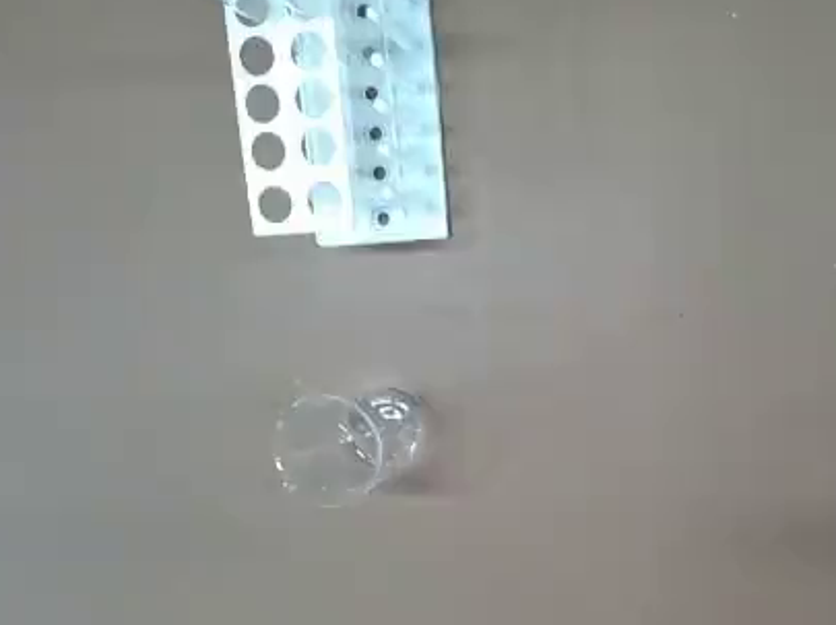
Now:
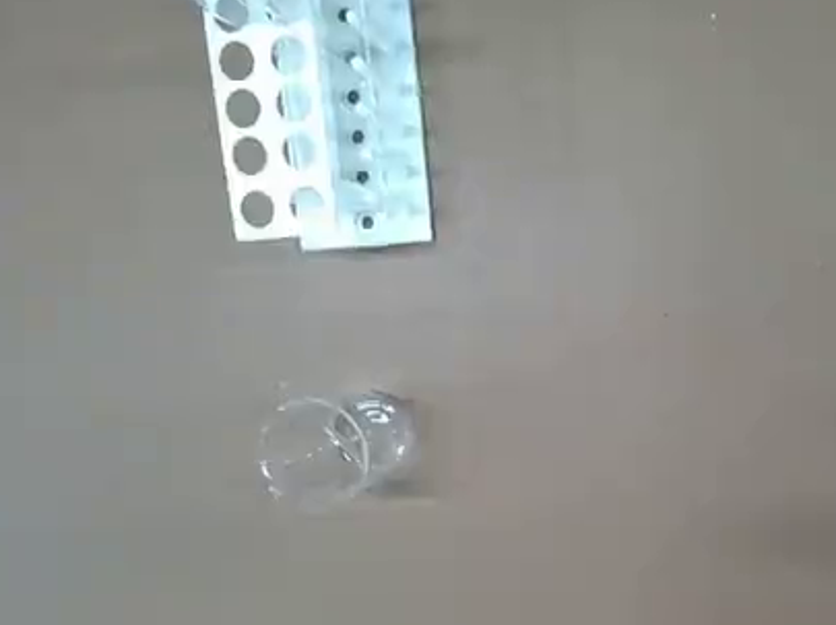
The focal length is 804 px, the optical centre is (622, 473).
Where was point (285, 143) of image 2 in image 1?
[303, 138]
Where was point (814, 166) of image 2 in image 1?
[832, 167]
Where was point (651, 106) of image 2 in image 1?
[669, 105]
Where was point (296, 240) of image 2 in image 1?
[312, 236]
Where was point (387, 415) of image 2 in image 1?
[400, 412]
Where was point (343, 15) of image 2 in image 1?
[363, 11]
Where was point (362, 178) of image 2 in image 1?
[379, 174]
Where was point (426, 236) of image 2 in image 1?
[442, 233]
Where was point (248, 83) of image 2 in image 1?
[268, 78]
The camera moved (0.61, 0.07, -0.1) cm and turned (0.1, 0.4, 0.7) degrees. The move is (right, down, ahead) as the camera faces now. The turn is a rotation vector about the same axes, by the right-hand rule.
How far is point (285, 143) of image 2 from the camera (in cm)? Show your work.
In image 1: (303, 138)
Lens distortion: small
Corrected for the turn = (303, 138) rotated by (-0.1, -0.4, -0.7) degrees = (293, 143)
Disparity in x = 293 − 285 = 8 px, too small to triangulate
Depth by eye ≈ 50.2 cm
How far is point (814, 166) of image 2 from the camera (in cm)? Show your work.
In image 1: (832, 167)
Lens distortion: small
Corrected for the turn = (832, 167) rotated by (-0.1, -0.4, -0.7) degrees = (822, 167)
Disparity in x = 822 − 814 = 8 px, too small to triangulate
Depth by eye ≈ 55.7 cm
